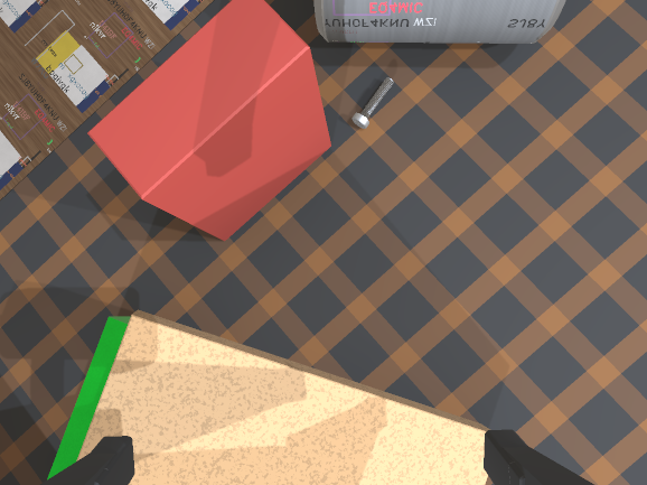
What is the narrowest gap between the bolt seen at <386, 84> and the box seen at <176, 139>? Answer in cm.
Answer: 1.7
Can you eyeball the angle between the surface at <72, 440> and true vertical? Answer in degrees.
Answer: 90
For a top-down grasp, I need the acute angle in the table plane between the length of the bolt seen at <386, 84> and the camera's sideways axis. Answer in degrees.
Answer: 54
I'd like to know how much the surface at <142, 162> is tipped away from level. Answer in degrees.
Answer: 0
